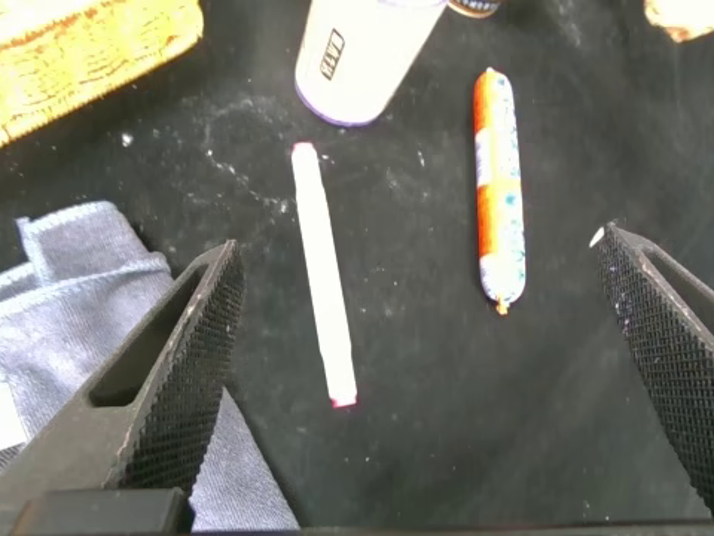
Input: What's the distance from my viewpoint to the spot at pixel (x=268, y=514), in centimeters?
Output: Around 22 cm
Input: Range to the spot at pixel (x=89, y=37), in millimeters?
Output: Around 235 mm
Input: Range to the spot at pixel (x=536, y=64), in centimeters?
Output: Around 38 cm
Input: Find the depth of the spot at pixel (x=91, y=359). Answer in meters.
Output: Around 0.21 m
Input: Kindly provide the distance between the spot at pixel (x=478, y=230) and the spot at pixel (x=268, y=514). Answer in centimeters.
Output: Around 20 cm
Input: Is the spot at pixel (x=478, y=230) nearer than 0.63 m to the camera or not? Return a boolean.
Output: True
